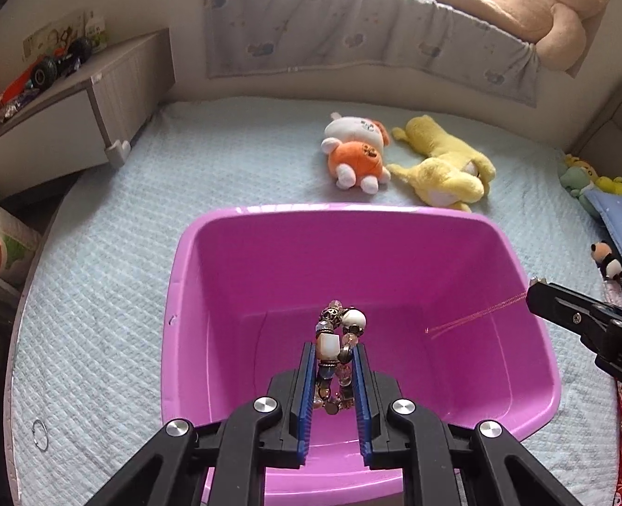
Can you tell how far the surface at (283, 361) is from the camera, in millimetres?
367 millimetres
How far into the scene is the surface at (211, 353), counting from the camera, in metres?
0.261 metres
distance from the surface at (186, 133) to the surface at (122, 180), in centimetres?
21.1 centimetres
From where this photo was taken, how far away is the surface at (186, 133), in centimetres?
65.7 centimetres
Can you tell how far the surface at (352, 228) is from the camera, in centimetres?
29.7 centimetres
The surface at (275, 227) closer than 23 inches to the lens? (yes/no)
Yes
